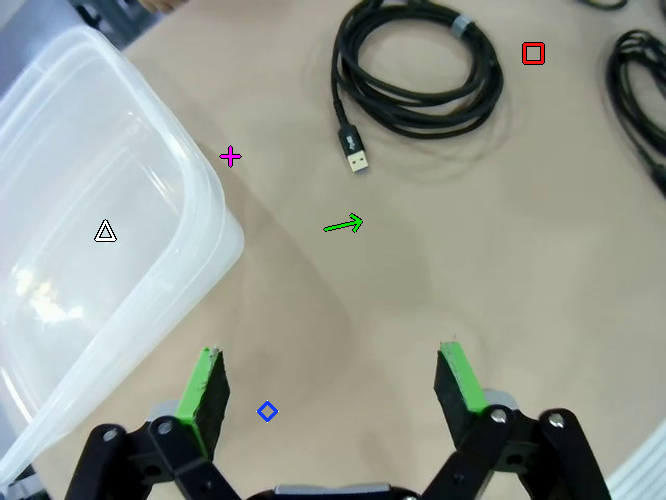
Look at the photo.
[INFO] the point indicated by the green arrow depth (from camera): 263 millimeters
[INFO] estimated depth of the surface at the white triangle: 281 millimeters
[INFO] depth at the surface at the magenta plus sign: 281 millimeters
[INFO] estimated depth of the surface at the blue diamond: 257 millimeters
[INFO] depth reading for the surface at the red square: 260 millimeters
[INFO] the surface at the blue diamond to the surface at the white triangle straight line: 200 millimeters
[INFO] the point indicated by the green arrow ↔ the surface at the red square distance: 216 millimeters
